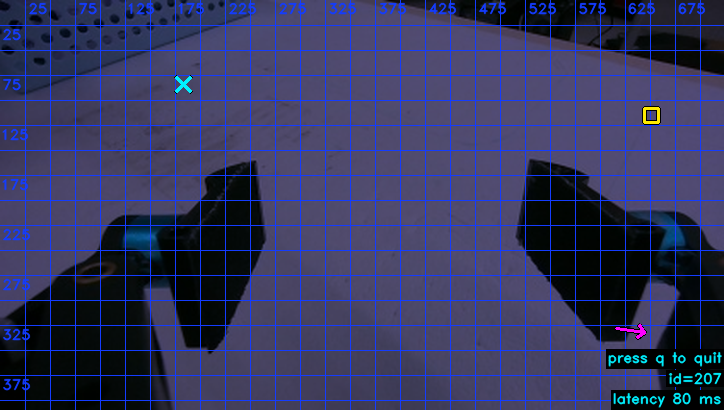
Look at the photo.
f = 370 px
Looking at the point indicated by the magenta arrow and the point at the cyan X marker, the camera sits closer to the point indicated by the magenta arrow.
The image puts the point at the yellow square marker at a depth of 0.28m.
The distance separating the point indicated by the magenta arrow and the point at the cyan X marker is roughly 0.38m.
